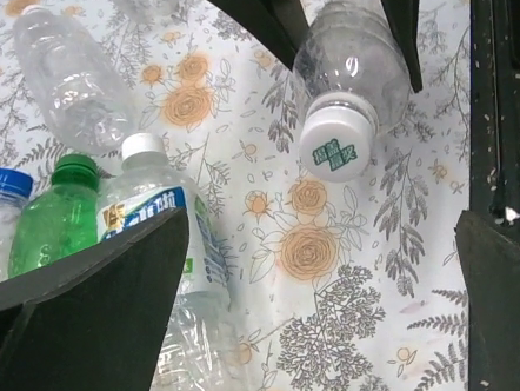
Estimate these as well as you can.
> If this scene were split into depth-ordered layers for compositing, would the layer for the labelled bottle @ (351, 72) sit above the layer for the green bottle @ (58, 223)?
Yes
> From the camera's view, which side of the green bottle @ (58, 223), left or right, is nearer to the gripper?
Right
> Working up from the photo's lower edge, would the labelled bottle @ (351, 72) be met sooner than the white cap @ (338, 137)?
No
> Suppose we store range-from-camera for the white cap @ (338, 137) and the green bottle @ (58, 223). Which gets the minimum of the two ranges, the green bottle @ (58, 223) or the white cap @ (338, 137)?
The white cap
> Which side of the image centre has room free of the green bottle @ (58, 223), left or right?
Right
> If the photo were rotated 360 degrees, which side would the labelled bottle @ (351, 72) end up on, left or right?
Right
